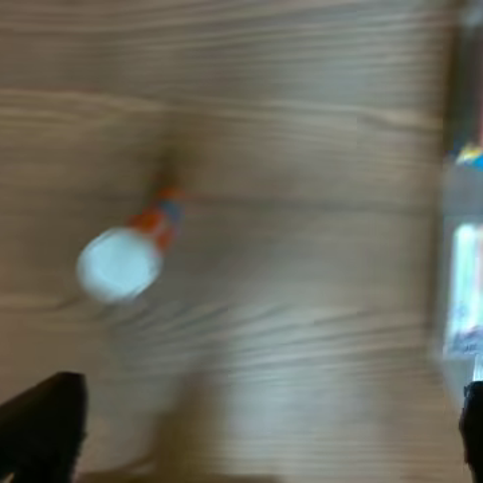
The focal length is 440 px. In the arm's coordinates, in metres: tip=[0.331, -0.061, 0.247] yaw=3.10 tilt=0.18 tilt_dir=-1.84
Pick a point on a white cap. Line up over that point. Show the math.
White cap: at (120, 256)
Spot straight below the gripper: (259, 195)
Error right in the image: about -0.069 m
Error up in the image: about -0.008 m
Image right, in the arm's axes = (cos(yaw), sin(yaw)) = (cos(3.10), sin(3.10)) = (-0.999, 0.042)
Image up, in the arm's axes = (-sin(yaw), cos(yaw)) = (-0.042, -0.999)
Move = error right * image right + error up * image up = -0.069 * (-0.999, 0.042) + (-0.008) * (-0.042, -0.999) = (0.069, 0.005) m
Target = tip + move = (0.331, -0.061) + (0.069, 0.005) = (0.400, -0.056) m
Distance to move = sqrt(0.069^2 + 0.005^2) = 0.069 m
Lined up already (within 0.02 m)? 0.069 >= 0.02, so no
